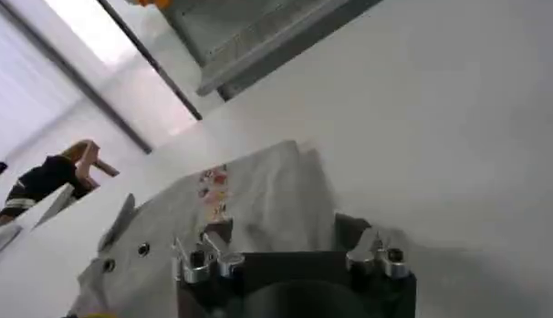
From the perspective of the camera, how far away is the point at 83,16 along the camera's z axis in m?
1.50

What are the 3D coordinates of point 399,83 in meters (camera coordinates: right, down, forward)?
(0.129, -0.079, 0.315)

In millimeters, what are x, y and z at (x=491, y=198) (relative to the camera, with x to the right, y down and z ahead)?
(127, 23, 175)

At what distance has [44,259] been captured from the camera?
0.53 metres

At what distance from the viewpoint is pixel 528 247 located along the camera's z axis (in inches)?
5.79

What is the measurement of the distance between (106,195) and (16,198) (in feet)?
4.69

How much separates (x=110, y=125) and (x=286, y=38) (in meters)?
1.33

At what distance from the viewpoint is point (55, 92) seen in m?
1.71

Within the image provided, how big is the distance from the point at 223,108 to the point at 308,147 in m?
0.30

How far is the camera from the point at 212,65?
129.8 cm

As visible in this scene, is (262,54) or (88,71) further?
(88,71)

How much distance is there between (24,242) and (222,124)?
571 millimetres

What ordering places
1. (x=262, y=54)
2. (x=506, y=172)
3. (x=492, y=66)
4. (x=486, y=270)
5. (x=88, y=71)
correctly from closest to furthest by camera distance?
(x=486, y=270), (x=506, y=172), (x=492, y=66), (x=262, y=54), (x=88, y=71)

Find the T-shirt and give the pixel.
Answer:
[221,217]

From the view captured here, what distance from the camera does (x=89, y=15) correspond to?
1500 mm

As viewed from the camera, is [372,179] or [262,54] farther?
[262,54]

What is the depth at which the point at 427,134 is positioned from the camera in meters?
0.24

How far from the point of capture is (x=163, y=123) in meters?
1.84
